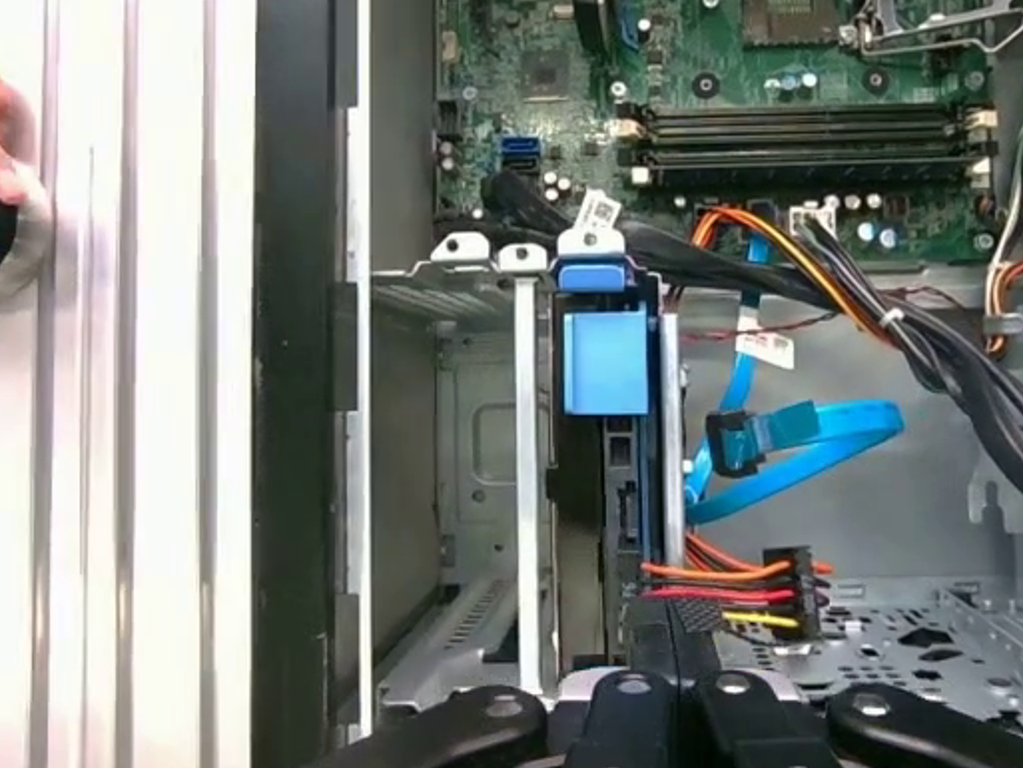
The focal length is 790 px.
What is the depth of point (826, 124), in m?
0.34
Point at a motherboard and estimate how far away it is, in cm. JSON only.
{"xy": [659, 20], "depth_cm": 35.2}
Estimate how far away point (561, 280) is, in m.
0.20
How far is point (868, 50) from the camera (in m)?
0.34
